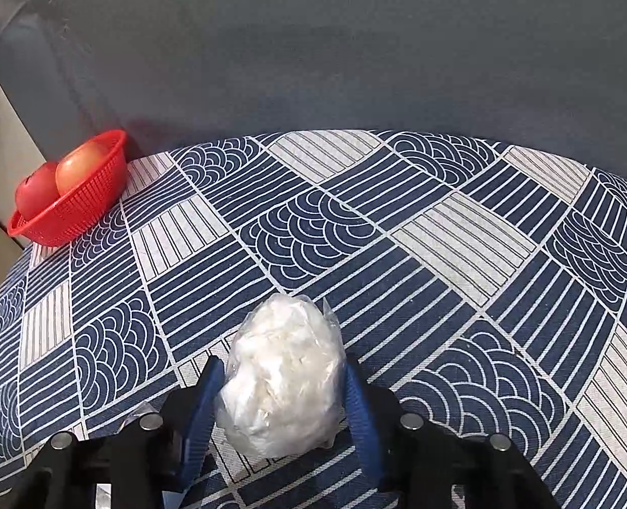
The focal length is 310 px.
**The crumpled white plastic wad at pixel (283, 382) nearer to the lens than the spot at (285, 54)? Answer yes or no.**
yes

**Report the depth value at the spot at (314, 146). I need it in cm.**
approximately 27 centimetres

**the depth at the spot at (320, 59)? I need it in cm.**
approximately 23 centimetres

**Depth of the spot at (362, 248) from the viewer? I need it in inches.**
approximately 7 inches

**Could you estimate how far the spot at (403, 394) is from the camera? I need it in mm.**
approximately 125 millimetres

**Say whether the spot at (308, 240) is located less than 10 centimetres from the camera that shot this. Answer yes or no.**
no

